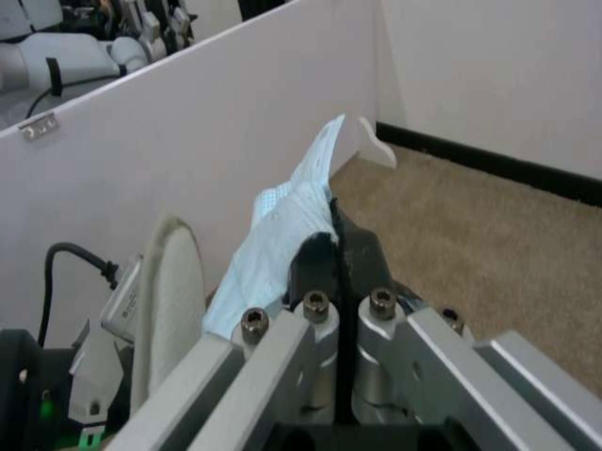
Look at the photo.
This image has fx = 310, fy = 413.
So how far away from us is the spot at pixel x=448, y=133 in this picture? -> around 91.3 cm
Which of these two is further from the camera: the spot at pixel x=177, y=152, the spot at pixel x=37, y=424? -> the spot at pixel x=177, y=152
Which of these two is further from the camera: the spot at pixel x=444, y=25, the spot at pixel x=53, y=141? -> the spot at pixel x=444, y=25
How far away does the spot at pixel x=127, y=243 sit from the point where this was shot? -> around 56.9 cm
Checking: how far is the spot at pixel x=520, y=212 from my camera right now? -> around 75.2 cm
